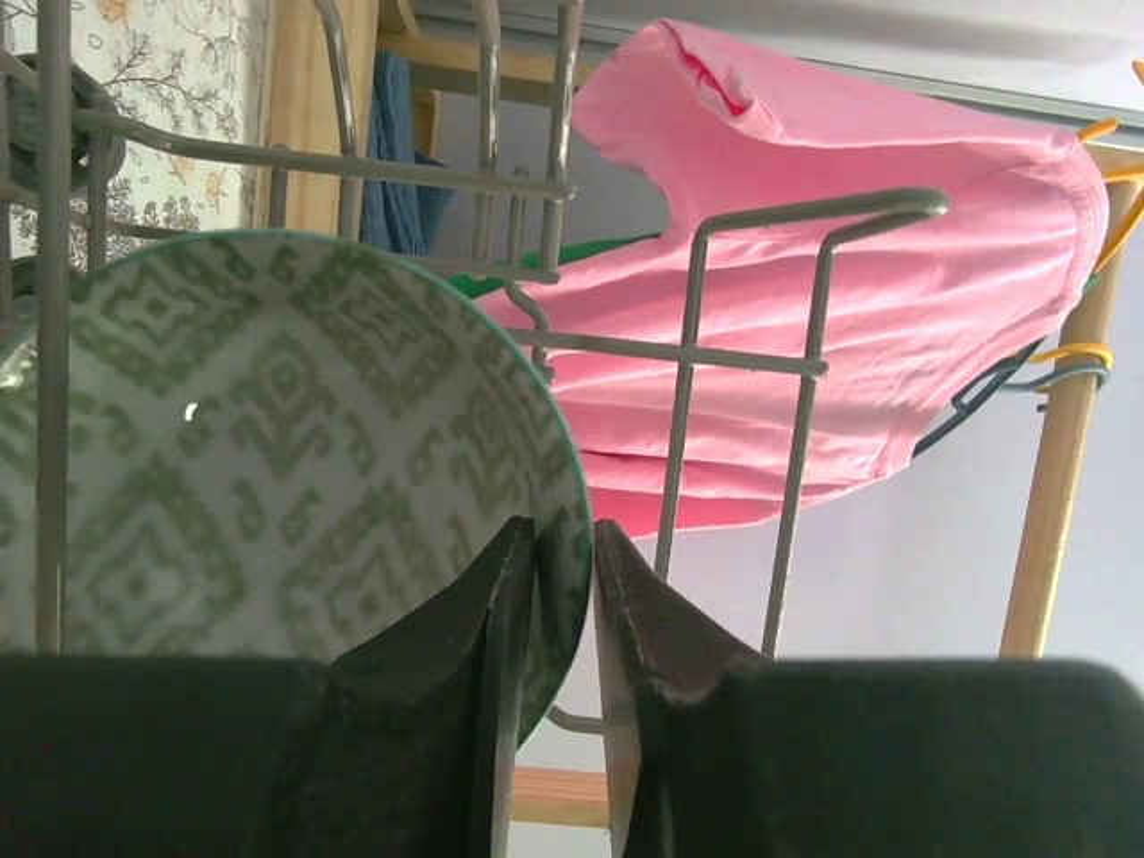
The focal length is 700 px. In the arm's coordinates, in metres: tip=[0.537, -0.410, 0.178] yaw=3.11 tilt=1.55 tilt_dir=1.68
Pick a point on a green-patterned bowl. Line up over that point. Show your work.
Green-patterned bowl: at (308, 429)
Going straight down, the gripper lands at: (67, 478)
Offset right in the picture ~ -0.005 m (measured parallel to the ground, though from here the point appears right of the landing spot)
Offset up in the picture ~ -0.027 m (measured parallel to the ground, though from here the point appears above the landing spot)
Picture right, in the arm's axes = (cos(yaw), sin(yaw)) = (cos(3.11), sin(3.11)) = (-1.000, 0.032)
Picture up, in the arm's axes = (-sin(yaw), cos(yaw)) = (-0.032, -1.000)
Move = offset right * picture right + offset up * picture up = -0.005 * (-1.000, 0.032) + (-0.027) * (-0.032, -1.000) = (0.006, 0.027) m
New position = tip + move = (0.537, -0.410) + (0.006, 0.027) = (0.543, -0.383) m
Length of the move = sqrt(0.006**2 + 0.027**2) = 0.028 m
Lined up before the move (within 0.02 m)? 0.028 >= 0.02, so no
